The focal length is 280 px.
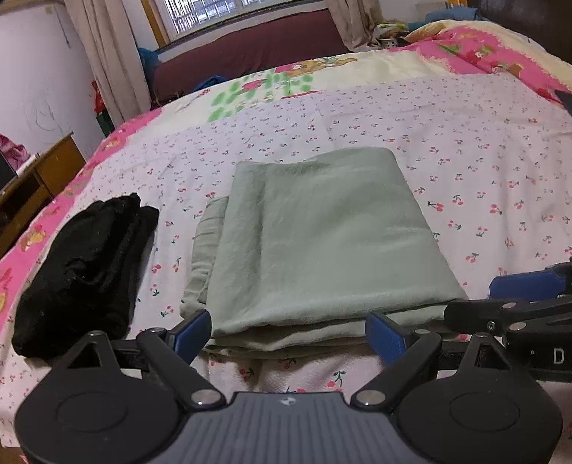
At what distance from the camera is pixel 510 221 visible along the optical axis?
20.6cm

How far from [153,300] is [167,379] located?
205 millimetres

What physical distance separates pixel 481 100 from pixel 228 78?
1.90 meters

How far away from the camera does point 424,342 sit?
0.08 metres

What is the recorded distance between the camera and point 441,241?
0.22 metres

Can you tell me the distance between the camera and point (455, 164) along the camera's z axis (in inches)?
11.37

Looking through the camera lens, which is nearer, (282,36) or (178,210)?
(178,210)

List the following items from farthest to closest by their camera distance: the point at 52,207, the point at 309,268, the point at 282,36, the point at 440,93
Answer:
the point at 282,36 > the point at 52,207 > the point at 440,93 > the point at 309,268

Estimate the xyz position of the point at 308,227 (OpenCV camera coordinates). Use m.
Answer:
(0.018, -0.003, 0.231)

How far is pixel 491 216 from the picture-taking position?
21.6cm

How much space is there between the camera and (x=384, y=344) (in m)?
0.11

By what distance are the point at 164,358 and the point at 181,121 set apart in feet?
2.79

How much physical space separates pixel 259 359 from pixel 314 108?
49.1cm

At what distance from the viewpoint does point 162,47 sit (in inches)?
73.19

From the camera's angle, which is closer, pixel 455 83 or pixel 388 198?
pixel 388 198

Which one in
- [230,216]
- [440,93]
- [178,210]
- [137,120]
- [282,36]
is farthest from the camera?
[282,36]

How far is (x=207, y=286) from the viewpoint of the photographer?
204mm

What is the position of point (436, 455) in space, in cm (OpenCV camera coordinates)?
(2.9, 4.2, 3.5)

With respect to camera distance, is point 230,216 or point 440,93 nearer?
point 230,216

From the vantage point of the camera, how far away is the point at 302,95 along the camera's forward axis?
62.8 centimetres

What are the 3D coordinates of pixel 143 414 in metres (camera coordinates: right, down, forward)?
(-0.032, 0.040, 0.046)

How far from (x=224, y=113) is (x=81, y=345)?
2.328 feet

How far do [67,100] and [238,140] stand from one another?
7.233 ft
